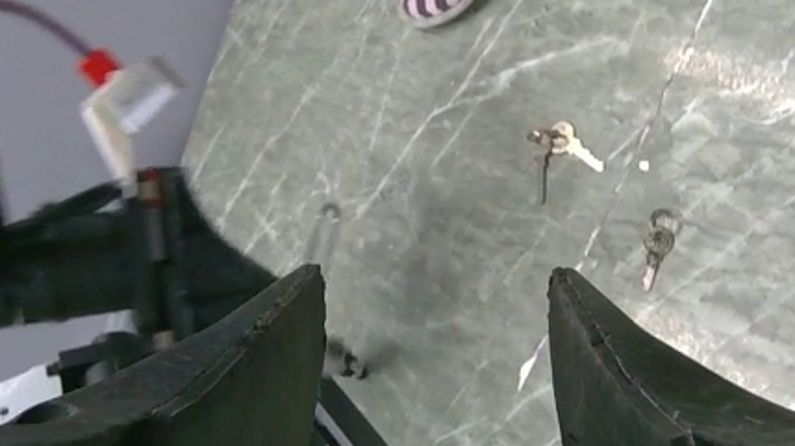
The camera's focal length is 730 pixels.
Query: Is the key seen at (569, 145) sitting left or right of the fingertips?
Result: right
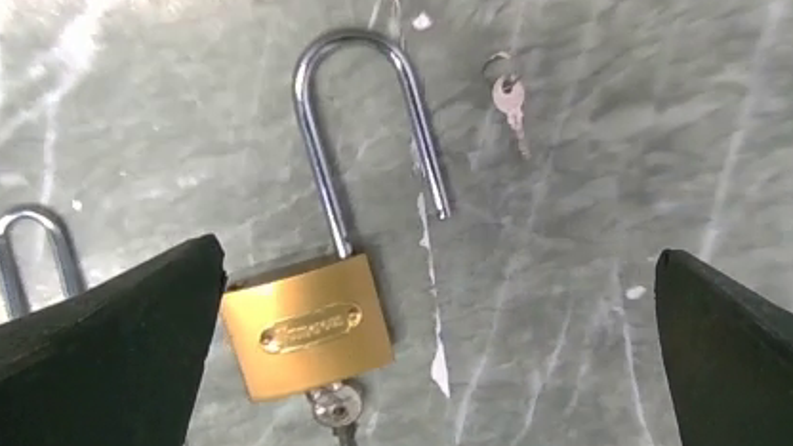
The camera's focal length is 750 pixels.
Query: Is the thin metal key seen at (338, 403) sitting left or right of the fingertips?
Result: left
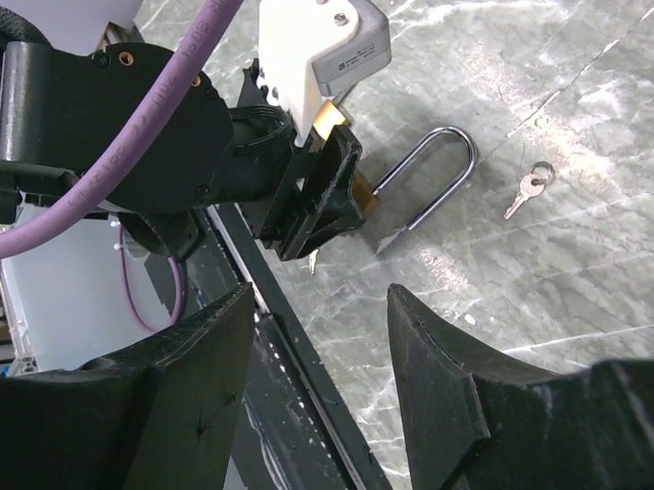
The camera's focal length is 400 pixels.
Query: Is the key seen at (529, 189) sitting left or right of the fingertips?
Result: right
